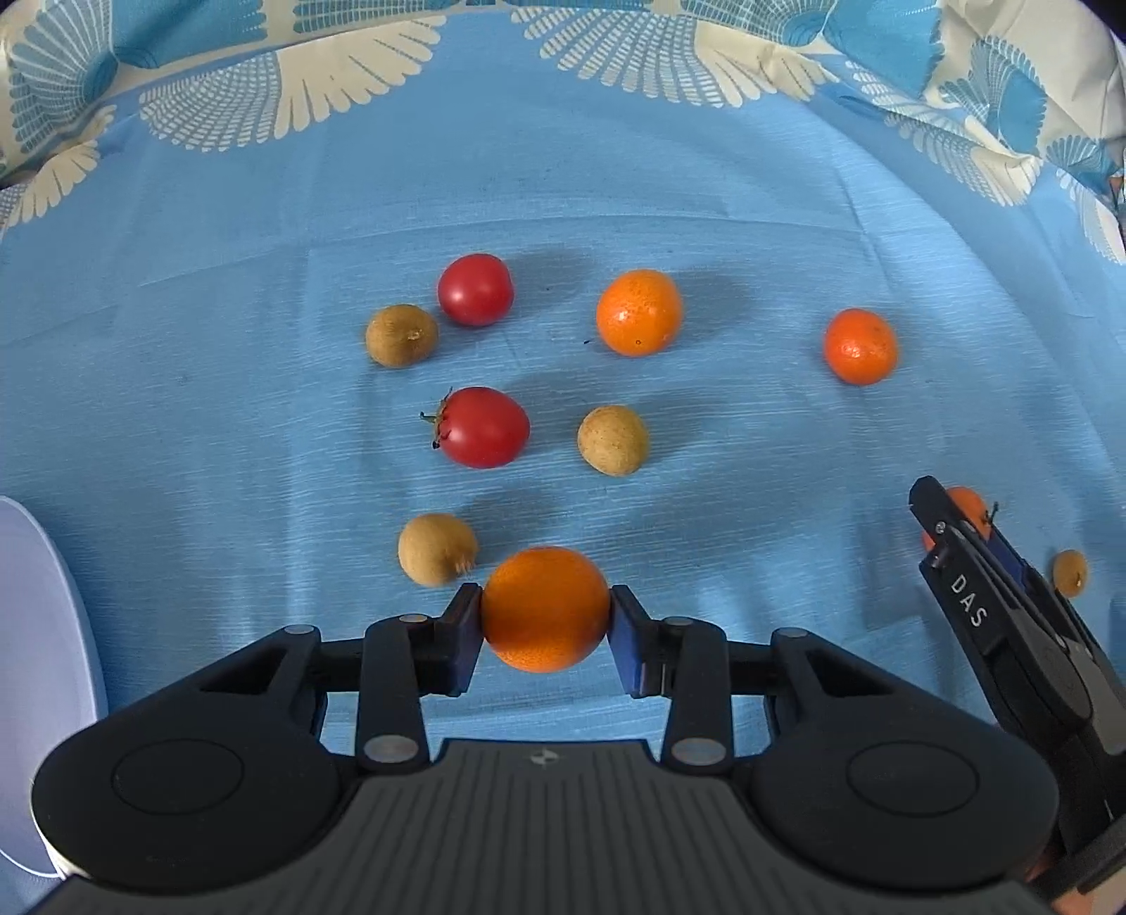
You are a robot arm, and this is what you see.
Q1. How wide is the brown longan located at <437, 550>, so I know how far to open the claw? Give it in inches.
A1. I'd say 1.1 in.

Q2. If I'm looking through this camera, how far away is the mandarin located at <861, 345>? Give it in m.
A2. It's about 0.204 m away.

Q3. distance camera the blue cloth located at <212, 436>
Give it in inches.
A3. Depth: 7.6 in.

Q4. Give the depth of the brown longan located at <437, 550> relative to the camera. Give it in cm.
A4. 16.9 cm from the camera.

